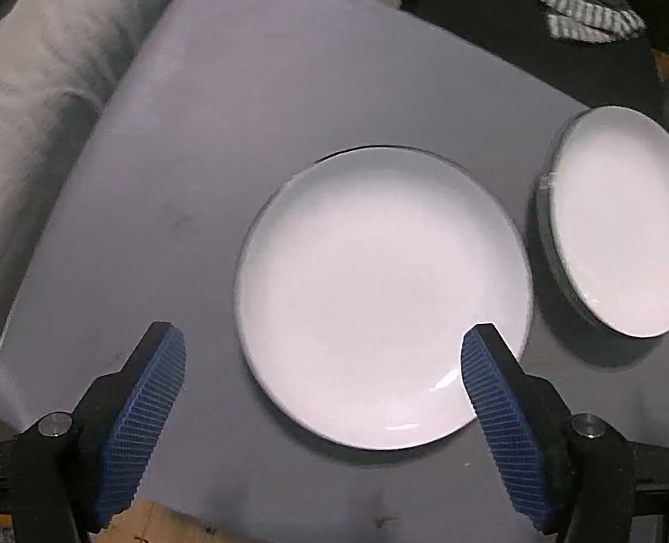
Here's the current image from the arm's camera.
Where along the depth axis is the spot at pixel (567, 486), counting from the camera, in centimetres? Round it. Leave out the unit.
7
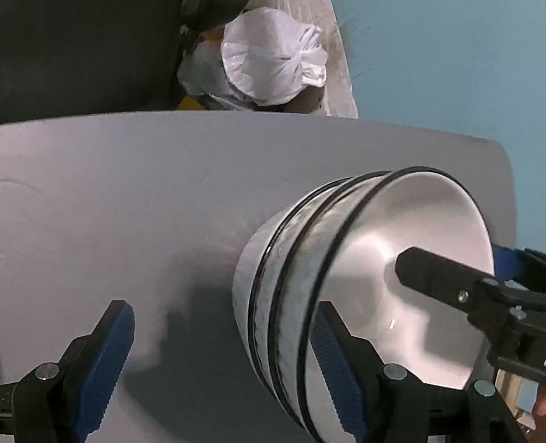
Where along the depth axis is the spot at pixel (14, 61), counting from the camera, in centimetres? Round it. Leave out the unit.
27
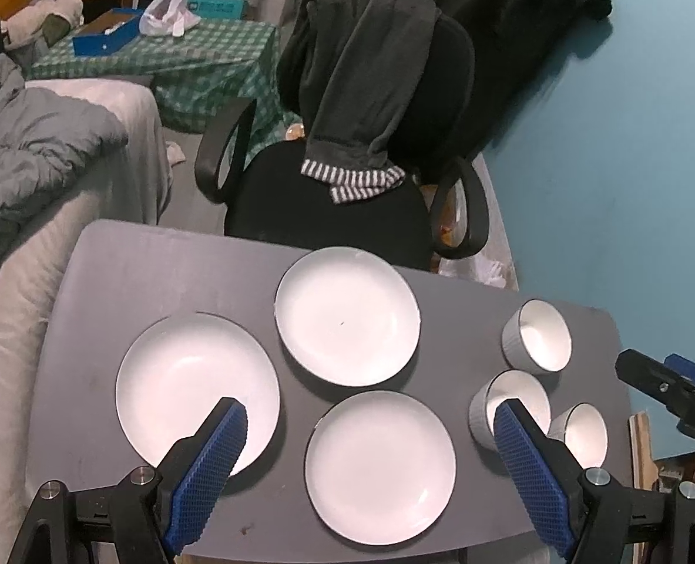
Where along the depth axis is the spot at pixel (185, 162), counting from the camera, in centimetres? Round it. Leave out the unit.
127
